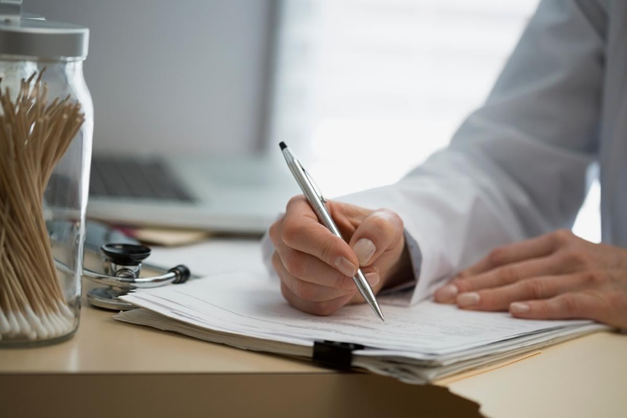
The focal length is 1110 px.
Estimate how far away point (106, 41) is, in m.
1.615
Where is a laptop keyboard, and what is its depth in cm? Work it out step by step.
Location: (135, 179)
Endpoints: (91, 173), (195, 199)
Size in pixels = √((195 - 91)² + (199 - 173)²) = 107 px
Actual size ≈ 12.1 cm
Depth = focal length · actual size / size in pixels = 1110 · 12.1 / 107 = 125.5 cm
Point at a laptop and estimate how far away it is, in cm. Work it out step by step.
Location: (190, 192)
Endpoints: (89, 190), (298, 192)
Size in pixels = √((298 - 89)² + (192 - 190)²) = 209 px
Actual size ≈ 23.0 cm
Depth = focal length · actual size / size in pixels = 1110 · 23.0 / 209 = 122.2 cm
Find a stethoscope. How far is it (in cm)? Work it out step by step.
Location: (125, 275)
Endpoints: (57, 266), (186, 266)
Size in pixels = 186 - 57 = 129 px
Actual size ≈ 9.2 cm
Depth = focal length · actual size / size in pixels = 1110 · 9.2 / 129 = 79.2 cm
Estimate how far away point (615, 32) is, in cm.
104.2
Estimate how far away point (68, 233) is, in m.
0.690
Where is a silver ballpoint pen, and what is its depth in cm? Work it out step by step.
Location: (326, 219)
Endpoints: (281, 142), (383, 320)
Size in pixels = √((383 - 281)² + (320 - 142)²) = 205 px
Actual size ≈ 14.4 cm
Depth = focal length · actual size / size in pixels = 1110 · 14.4 / 205 = 78.0 cm
